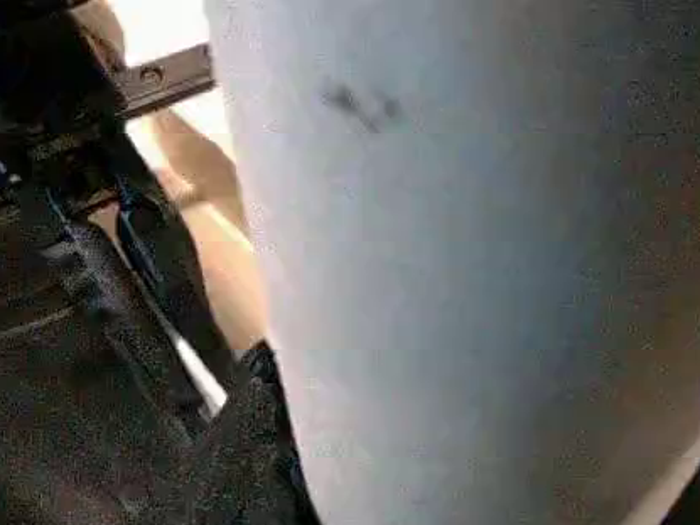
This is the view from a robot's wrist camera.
estimated depth of the spot at pixel x=670, y=63: 3.7 centimetres
distance between the spot at pixel x=466, y=470 and the spot at pixel x=451, y=487: 0.3 centimetres
the spot at pixel x=466, y=470 distance from lens: 6.0 centimetres
range the spot at pixel x=289, y=311 to the spot at pixel x=530, y=517: 3.1 centimetres
the spot at pixel x=503, y=331 to the spot at pixel x=269, y=448 dist: 4.3 centimetres
the spot at pixel x=503, y=331 depth (from camera): 4.9 centimetres
depth excess of the spot at pixel x=269, y=448 over the spot at pixel x=289, y=311: 2.0 centimetres
